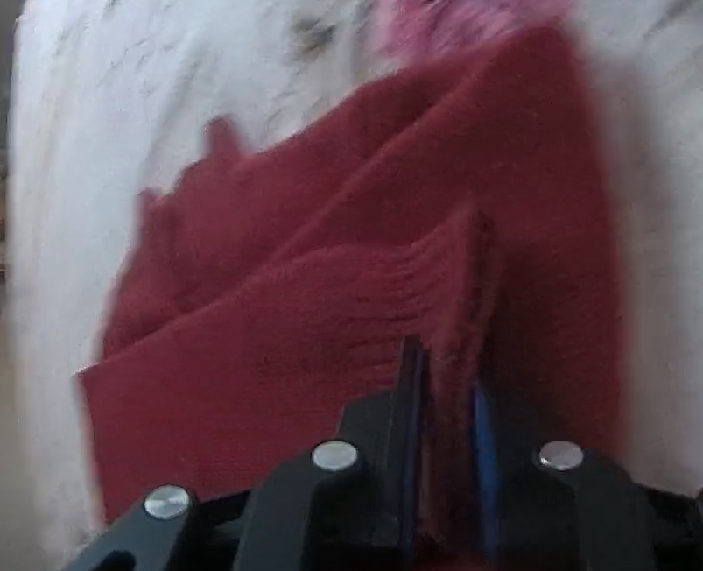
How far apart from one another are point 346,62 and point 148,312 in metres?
0.21

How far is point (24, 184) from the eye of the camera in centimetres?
81.9

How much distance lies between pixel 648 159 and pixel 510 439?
68 mm

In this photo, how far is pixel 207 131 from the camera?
28.8 centimetres

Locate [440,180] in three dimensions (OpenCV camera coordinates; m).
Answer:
(0.024, -0.029, 0.143)

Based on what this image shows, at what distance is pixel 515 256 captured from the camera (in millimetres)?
127

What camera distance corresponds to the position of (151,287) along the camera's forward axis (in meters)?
0.33

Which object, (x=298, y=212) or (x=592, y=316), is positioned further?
(x=298, y=212)

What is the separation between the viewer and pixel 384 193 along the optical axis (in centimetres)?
15.8

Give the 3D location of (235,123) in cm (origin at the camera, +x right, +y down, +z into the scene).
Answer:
(-6.3, -8.3, 27.0)

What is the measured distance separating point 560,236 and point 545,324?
0.02 metres

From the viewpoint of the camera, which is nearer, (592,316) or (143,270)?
(592,316)

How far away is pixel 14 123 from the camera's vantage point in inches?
37.59

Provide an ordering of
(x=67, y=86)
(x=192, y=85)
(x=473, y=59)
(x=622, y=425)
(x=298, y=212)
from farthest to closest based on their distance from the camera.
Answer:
(x=67, y=86) → (x=192, y=85) → (x=298, y=212) → (x=473, y=59) → (x=622, y=425)

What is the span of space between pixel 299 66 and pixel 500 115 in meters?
0.13

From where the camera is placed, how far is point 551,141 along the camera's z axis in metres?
0.12

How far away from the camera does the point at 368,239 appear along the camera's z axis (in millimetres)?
168

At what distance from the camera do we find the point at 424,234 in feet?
0.49

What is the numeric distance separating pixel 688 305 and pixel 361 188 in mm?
102

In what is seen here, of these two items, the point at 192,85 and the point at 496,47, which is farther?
the point at 192,85

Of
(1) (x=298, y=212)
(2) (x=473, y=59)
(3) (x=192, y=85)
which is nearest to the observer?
(2) (x=473, y=59)

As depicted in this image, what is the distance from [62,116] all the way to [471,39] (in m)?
0.69

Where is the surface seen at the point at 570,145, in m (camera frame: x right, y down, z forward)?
(0.052, -0.033, 0.118)
